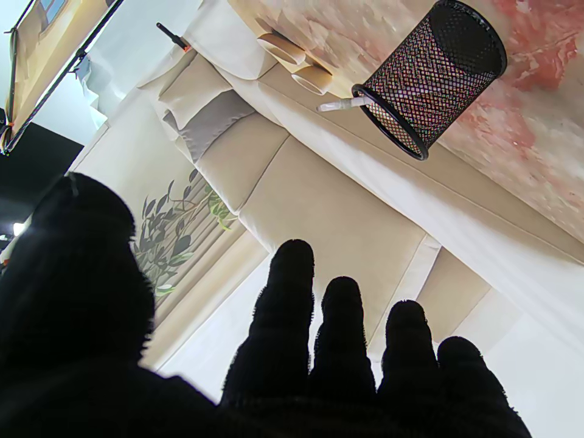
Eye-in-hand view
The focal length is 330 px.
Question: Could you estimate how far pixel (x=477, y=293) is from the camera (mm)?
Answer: Its depth is about 454 millimeters.

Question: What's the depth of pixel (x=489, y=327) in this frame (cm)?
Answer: 42.9 centimeters from the camera.

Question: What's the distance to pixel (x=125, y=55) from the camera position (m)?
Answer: I'd estimate 2.353 meters.

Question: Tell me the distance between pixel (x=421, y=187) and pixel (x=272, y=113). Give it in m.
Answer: I get 0.410 meters.

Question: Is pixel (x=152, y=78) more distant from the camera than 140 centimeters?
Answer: no

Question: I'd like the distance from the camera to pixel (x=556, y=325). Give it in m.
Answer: Maybe 0.395 meters.

